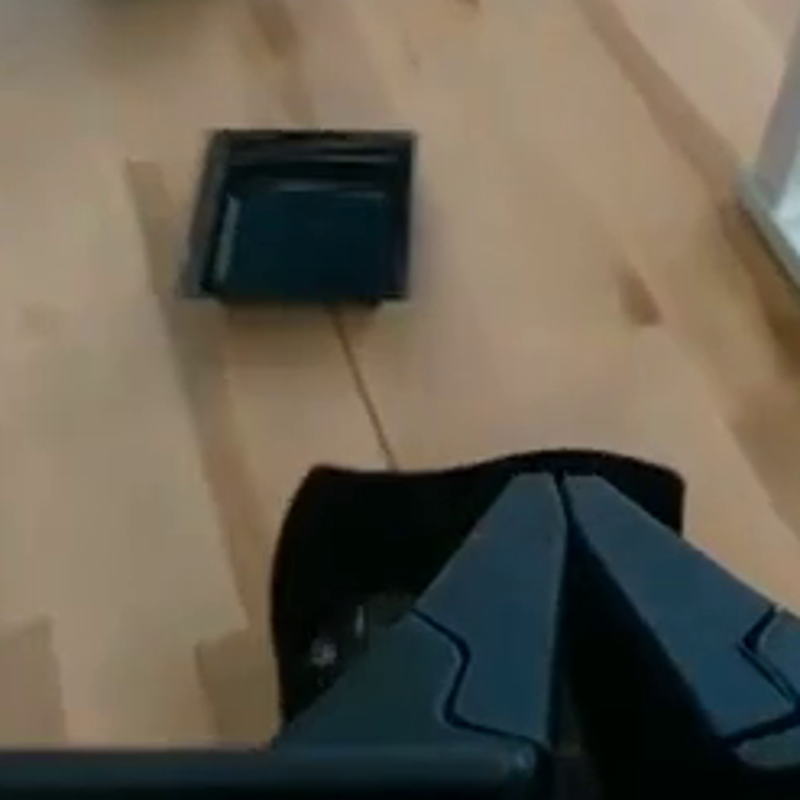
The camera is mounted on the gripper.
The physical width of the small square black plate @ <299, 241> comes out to 6 centimeters.
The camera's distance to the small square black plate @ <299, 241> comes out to 30 centimeters.
